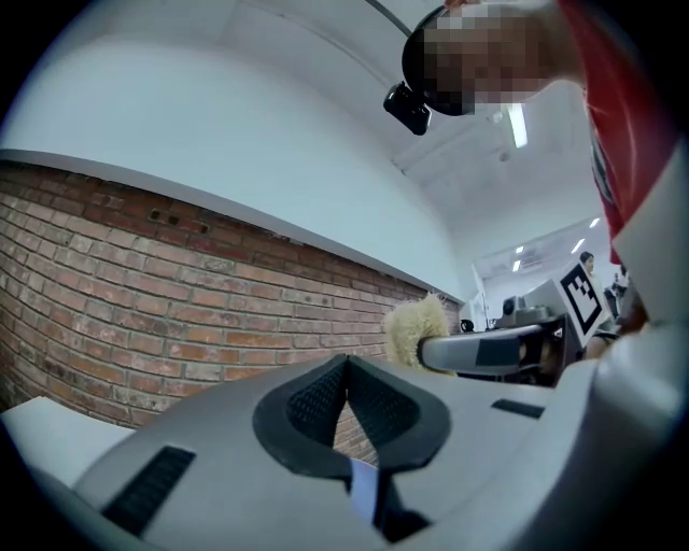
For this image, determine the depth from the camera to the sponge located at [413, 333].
Roughly 12 cm from the viewpoint.
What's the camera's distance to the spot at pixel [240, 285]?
That's 52 cm.
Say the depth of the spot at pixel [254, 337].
Its depth is about 50 cm.
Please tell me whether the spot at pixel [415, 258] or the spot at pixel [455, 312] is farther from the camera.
I'd go with the spot at pixel [455, 312].
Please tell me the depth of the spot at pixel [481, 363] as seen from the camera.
8 cm, roughly.
